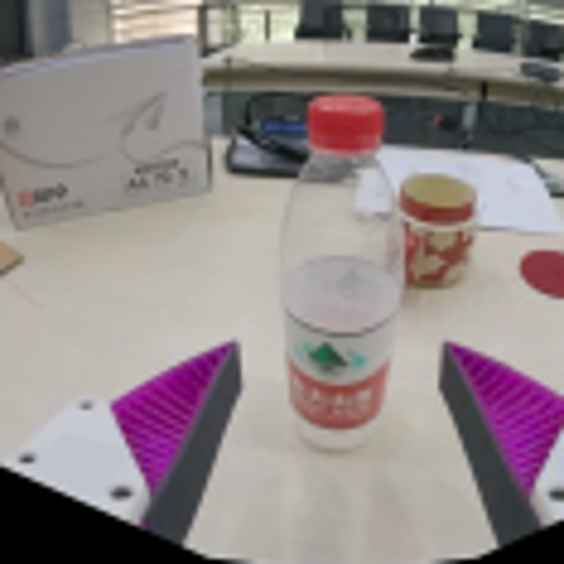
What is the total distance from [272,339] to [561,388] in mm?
253

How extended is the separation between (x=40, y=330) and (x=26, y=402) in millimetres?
95

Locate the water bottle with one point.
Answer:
[344, 282]

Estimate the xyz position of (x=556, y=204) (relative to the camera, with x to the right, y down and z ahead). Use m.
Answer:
(0.412, -0.100, 0.531)

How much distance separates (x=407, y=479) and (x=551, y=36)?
17.991 feet

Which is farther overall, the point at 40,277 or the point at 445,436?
the point at 40,277

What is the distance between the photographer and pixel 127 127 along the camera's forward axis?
19.78 inches

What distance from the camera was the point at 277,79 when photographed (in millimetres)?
1612

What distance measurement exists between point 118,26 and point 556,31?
556.5cm

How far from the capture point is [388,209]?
18.1 centimetres

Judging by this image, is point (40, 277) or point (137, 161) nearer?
point (40, 277)

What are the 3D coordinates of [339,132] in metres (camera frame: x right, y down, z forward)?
(0.023, -0.060, 0.160)

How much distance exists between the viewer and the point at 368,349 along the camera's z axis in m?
0.213

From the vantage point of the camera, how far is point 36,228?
538 millimetres

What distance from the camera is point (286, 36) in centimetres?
436.4

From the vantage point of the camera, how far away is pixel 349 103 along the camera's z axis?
164mm

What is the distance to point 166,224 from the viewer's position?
0.541 m

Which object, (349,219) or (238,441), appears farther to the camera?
(238,441)

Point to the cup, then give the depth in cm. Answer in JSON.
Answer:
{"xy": [441, 228], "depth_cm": 36.7}
